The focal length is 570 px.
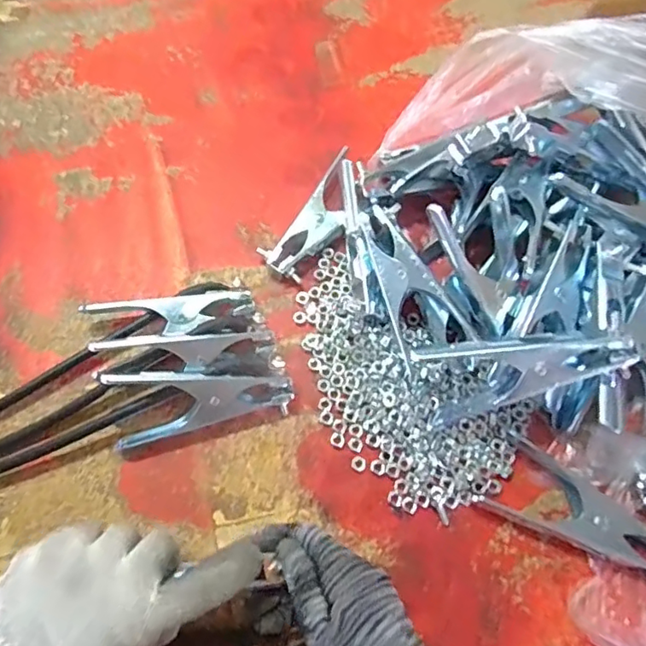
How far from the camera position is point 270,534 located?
1.194 ft

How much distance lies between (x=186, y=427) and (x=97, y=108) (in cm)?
34.4

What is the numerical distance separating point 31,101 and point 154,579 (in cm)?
48.1

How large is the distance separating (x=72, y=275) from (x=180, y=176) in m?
0.136

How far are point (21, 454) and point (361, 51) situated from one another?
0.494 m

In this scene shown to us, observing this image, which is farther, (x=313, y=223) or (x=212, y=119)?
(x=212, y=119)

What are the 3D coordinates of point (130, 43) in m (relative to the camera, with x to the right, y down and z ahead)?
(-0.208, -0.298, 0.576)

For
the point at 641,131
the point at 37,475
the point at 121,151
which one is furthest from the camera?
the point at 121,151

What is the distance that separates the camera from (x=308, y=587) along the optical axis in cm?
33.7

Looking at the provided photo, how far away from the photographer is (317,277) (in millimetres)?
477

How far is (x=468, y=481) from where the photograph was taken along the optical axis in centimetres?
42.2

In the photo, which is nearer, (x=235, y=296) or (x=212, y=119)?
(x=235, y=296)

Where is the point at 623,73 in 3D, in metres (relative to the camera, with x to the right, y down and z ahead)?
(0.211, -0.179, 0.429)

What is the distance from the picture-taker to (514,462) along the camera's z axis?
43.2 centimetres

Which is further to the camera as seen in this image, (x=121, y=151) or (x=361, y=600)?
(x=121, y=151)

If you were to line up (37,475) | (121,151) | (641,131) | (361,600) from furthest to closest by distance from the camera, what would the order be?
1. (121,151)
2. (641,131)
3. (37,475)
4. (361,600)

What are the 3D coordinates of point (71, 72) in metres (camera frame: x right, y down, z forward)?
(-0.266, -0.264, 0.561)

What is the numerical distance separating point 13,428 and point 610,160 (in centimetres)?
50.7

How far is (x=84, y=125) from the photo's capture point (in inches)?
21.08

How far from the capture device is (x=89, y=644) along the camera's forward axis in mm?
289

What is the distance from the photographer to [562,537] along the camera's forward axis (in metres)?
0.417

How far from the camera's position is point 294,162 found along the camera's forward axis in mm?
533

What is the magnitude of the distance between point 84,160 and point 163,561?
0.382 metres
